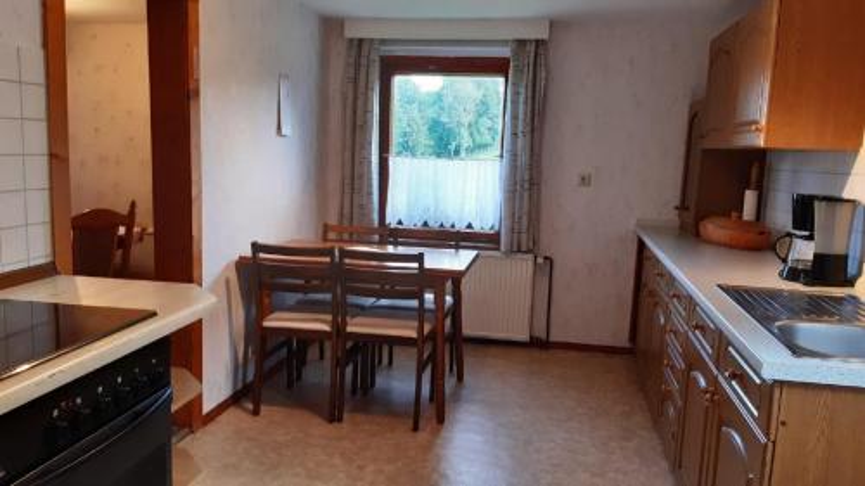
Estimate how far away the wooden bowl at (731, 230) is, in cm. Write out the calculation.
Endpoints: (698, 225), (772, 239)
True size: about 37.2 cm
Apparent size = sqrt((772 - 698)^2 + (239 - 225)^2) = 75 px
Focal length: about 670 px
Depth = focal length * true size / apparent size = 670 * 37.2 / 75 = 332.3 cm
